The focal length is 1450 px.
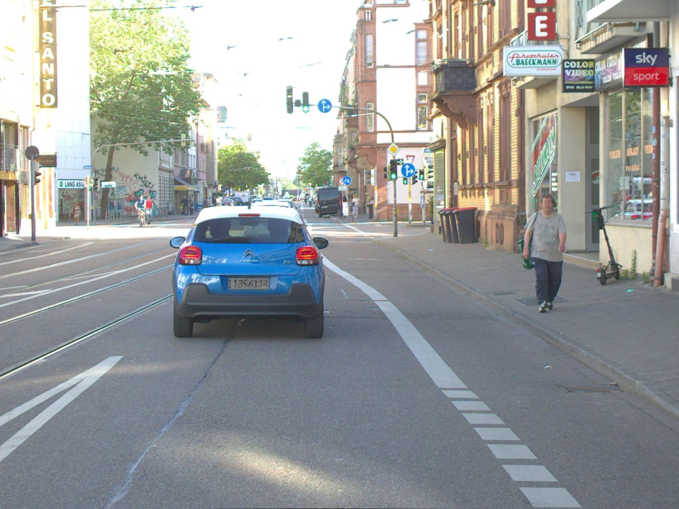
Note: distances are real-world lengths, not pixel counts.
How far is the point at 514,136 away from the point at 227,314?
2397cm

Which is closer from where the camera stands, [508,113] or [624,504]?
[624,504]

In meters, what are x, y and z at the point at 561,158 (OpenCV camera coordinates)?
(4.91, -2.12, 32.27)

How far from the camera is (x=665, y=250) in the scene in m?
22.0

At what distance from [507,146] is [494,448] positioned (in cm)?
3082

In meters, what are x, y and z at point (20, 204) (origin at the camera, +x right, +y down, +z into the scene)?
(-14.05, -2.18, 63.84)

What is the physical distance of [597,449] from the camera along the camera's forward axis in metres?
9.32

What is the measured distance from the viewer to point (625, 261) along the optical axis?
23558 mm

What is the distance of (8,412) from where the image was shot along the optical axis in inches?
410

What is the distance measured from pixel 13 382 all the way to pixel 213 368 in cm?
202

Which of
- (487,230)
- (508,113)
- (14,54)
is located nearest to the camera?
(508,113)

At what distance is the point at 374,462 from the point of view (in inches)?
339

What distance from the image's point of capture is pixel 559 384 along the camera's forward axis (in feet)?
42.1

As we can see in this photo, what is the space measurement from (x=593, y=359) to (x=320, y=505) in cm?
762

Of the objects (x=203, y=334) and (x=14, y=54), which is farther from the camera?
(x=14, y=54)

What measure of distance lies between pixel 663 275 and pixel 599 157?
883 centimetres

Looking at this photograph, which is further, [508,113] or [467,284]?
[508,113]

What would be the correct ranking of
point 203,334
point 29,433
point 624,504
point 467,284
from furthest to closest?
1. point 467,284
2. point 203,334
3. point 29,433
4. point 624,504

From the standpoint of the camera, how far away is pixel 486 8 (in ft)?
152

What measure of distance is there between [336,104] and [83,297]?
123ft

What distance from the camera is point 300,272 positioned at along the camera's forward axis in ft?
50.8

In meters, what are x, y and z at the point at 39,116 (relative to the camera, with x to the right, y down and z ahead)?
(-13.57, -6.23, 65.62)

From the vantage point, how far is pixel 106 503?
742cm
